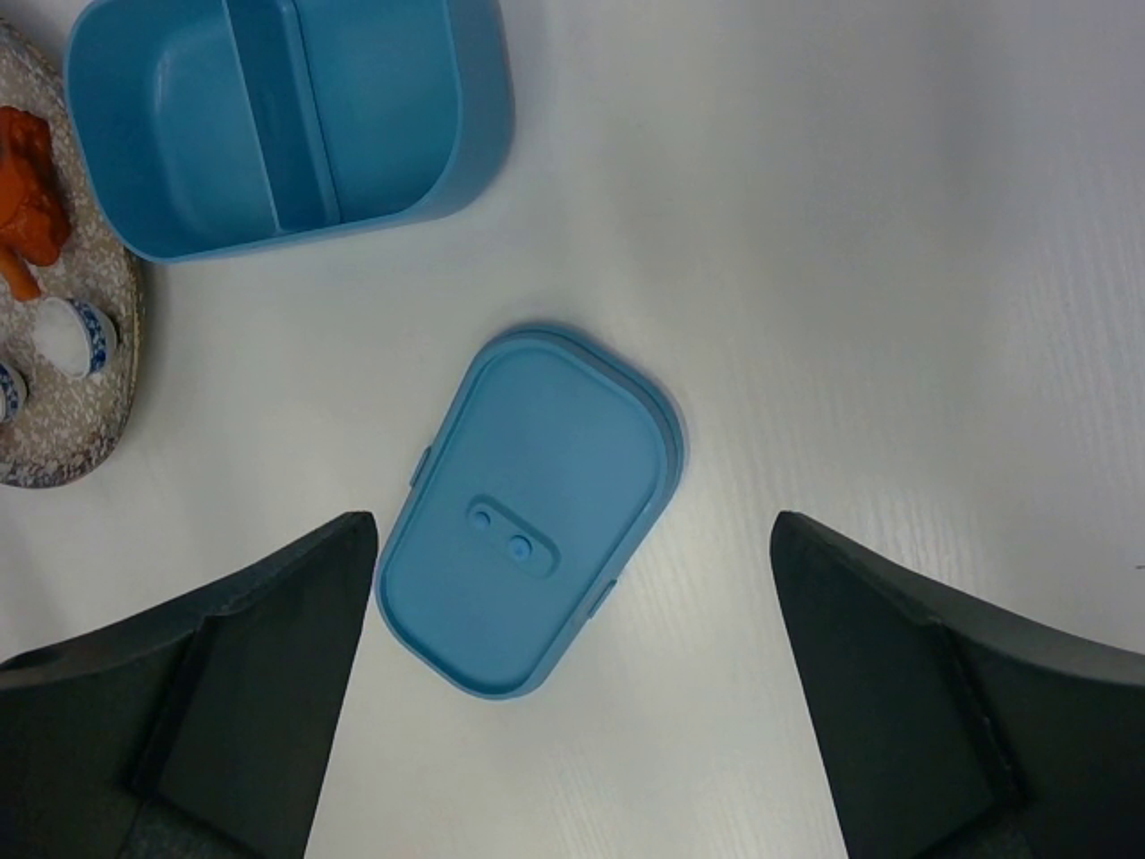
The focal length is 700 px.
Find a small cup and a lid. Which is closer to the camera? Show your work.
Small cup: pixel (13, 392), depth ≈ 40.0 cm
Lid: pixel (546, 475), depth ≈ 29.8 cm
Comparison: 29.8 < 40.0
Answer: lid
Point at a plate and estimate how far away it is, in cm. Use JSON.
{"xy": [68, 425], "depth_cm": 40.6}
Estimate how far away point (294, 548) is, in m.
0.12
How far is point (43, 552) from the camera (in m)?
0.47
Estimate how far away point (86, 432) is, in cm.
39.9
